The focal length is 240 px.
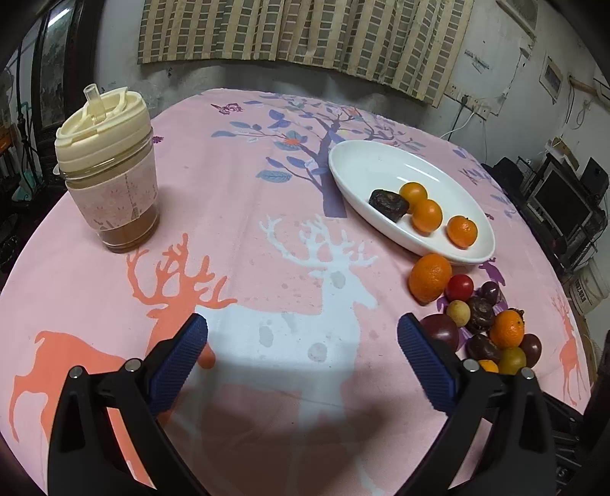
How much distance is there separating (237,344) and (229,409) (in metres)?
0.043

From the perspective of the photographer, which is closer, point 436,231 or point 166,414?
point 166,414

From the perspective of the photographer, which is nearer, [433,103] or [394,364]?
[394,364]

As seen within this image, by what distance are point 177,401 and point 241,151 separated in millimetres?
294

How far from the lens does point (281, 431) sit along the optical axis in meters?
0.107

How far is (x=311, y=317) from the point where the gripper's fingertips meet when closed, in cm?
3.6

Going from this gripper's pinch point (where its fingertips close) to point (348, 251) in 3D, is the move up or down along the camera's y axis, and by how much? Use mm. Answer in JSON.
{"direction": "up", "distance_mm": 34}

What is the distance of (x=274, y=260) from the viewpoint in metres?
0.190

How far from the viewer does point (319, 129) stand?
1.314 feet

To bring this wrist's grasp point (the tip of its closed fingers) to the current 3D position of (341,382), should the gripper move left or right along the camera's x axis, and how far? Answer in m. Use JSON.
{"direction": "right", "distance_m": 0.026}

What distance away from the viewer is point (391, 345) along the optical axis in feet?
0.520

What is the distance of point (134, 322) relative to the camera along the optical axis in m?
0.127

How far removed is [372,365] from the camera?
0.146 metres

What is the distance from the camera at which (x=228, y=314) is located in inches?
5.88

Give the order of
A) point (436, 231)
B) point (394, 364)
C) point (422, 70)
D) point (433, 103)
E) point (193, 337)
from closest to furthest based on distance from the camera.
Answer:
point (193, 337) → point (394, 364) → point (436, 231) → point (422, 70) → point (433, 103)

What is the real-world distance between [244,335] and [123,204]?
0.128m

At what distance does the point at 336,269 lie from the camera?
0.198 metres

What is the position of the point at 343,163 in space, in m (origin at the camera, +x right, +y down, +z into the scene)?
(0.056, -0.117, 0.297)

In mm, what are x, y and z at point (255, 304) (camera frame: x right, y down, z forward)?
(-32, 37, 159)

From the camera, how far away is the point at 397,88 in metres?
0.733

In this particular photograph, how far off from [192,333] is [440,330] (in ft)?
0.511

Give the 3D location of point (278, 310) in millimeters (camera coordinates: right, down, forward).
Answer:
(-16, 41, 161)

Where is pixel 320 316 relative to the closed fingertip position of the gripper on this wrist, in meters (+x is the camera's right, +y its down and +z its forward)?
(0.014, 0.012, 0.035)

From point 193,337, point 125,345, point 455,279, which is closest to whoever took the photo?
point 193,337

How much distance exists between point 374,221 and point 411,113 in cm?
109.6

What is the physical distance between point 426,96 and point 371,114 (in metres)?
0.503

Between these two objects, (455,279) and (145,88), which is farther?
(145,88)
